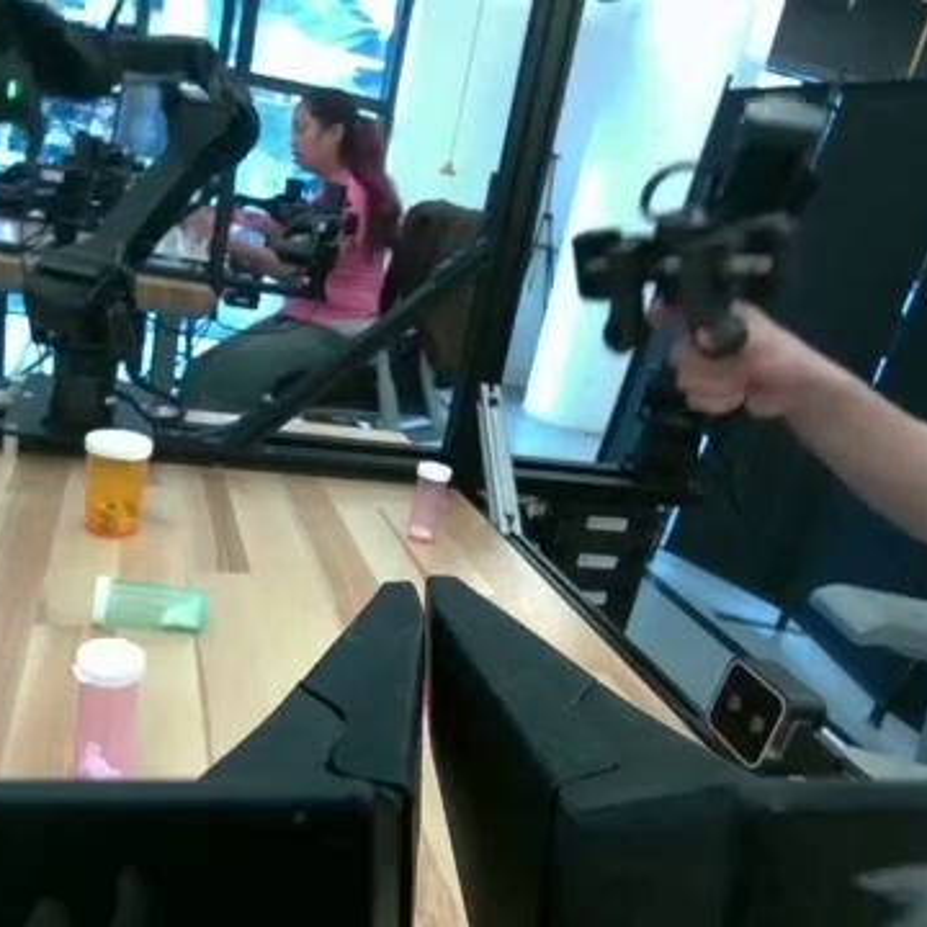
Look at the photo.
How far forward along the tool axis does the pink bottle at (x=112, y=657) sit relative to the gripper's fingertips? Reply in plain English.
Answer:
Depth-wise, along the approach, the pink bottle at (x=112, y=657) lies in front of the fingers by 7.6 in.
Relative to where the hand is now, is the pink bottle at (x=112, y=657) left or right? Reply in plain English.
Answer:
Aligning the TCP with the pink bottle at (x=112, y=657) requires a shift to the left.
